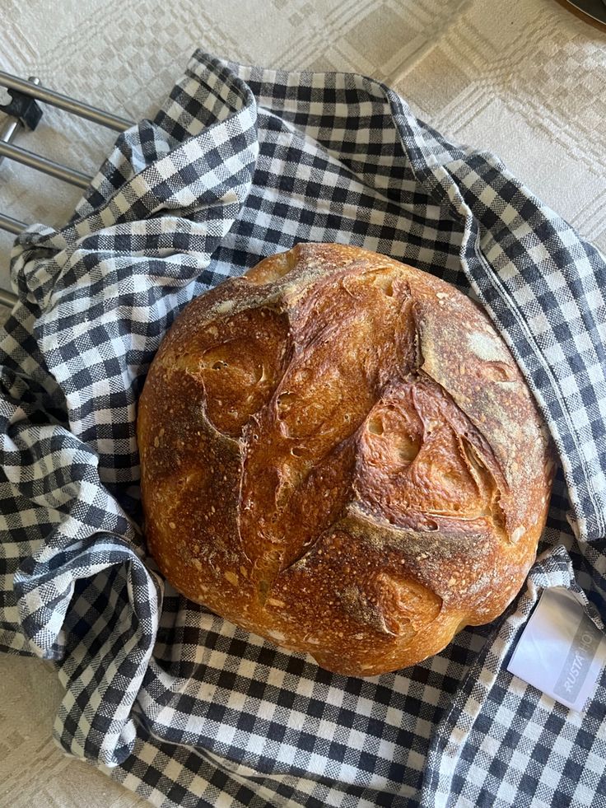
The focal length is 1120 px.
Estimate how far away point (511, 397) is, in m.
0.594
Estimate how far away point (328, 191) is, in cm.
69.2
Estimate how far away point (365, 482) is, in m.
0.556
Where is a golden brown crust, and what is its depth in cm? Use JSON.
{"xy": [342, 458], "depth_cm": 55.9}
